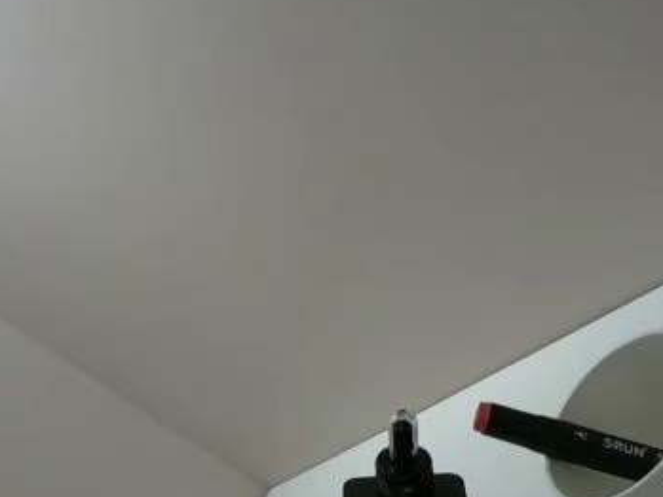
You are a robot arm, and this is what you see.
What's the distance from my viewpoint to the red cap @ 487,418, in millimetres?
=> Close to 333 mm.
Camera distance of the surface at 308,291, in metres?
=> It's roughly 0.715 m from the lens.
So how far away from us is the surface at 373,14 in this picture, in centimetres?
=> I'd say 49.9 cm.
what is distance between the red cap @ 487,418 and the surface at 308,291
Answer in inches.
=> Just about 15.5 in.
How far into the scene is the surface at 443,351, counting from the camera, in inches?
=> Looks like 27.8 in.
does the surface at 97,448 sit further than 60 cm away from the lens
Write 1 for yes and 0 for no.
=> 1
